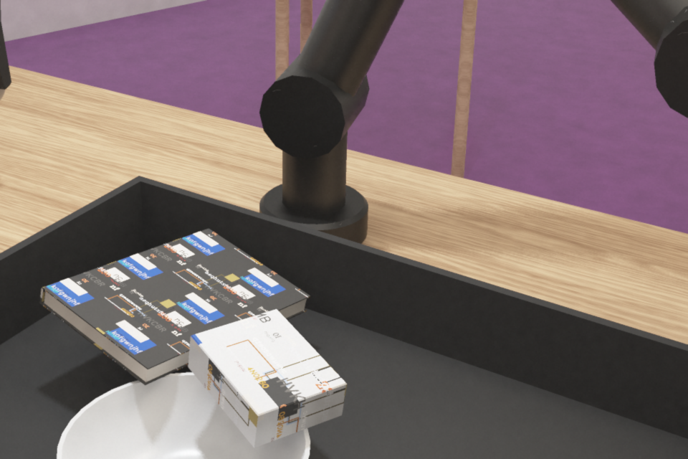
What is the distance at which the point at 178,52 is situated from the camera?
3.38 m

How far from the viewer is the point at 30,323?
102.0 centimetres

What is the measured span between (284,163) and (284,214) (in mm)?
46

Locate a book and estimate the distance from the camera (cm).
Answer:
(168, 300), 94.1 cm

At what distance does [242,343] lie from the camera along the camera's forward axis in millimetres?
855

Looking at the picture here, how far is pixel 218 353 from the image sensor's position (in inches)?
33.16

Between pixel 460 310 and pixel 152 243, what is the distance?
1.004ft

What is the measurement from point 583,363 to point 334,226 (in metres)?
0.29

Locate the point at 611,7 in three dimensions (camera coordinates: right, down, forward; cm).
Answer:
(81.6, -67.7, 382.7)

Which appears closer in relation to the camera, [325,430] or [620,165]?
[325,430]

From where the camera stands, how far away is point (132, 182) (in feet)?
3.60

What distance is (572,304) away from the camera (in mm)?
1079

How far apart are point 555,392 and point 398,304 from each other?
14.2cm

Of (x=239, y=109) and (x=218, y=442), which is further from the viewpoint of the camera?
(x=239, y=109)

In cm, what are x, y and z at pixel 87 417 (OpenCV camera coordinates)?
(-17.3, 12.7, 84.8)

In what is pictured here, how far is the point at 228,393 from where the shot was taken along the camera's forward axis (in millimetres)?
826

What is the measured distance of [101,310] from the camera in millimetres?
912

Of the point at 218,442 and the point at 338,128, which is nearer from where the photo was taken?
the point at 218,442
